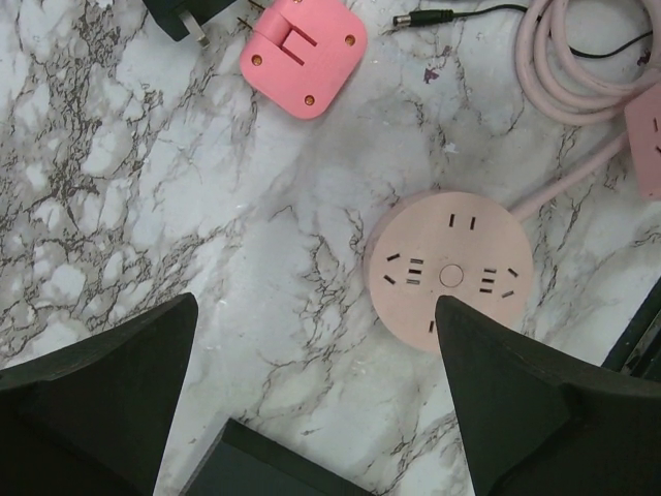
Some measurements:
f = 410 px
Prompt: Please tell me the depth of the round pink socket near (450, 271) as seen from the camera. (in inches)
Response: 9.6 in

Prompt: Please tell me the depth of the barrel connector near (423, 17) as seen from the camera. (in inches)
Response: 9.4 in

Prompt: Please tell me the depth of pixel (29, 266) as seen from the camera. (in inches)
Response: 10.3 in

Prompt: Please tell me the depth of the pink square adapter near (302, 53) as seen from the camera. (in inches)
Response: 8.9 in

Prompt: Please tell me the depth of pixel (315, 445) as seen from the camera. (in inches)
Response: 11.6 in

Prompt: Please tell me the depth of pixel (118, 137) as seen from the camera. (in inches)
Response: 9.8 in

